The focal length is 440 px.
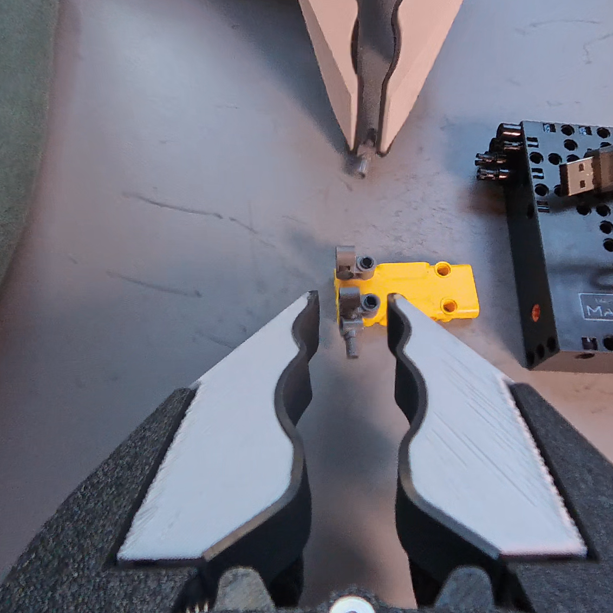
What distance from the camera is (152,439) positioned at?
3.29 inches

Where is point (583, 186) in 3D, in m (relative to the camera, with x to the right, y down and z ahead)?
(0.108, -0.045, 0.160)

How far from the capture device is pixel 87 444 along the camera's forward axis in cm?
15.7

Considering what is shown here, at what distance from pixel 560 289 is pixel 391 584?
11.8 cm

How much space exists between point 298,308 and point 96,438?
0.293ft

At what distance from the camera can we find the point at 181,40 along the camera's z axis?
0.24 m

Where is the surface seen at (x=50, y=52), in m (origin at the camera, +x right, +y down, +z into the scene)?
(-0.109, -0.109, 0.219)

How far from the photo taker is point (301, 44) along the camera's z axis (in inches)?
9.30

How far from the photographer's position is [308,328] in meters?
0.12

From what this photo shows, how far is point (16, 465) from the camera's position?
154 mm

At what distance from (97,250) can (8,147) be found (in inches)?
1.85

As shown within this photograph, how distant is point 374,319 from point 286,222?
58mm

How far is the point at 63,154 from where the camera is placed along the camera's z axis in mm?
208

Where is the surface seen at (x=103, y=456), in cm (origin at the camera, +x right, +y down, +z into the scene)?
(-6.7, 5.3, 15.5)

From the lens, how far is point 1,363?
170 mm

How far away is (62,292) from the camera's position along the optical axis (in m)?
0.18
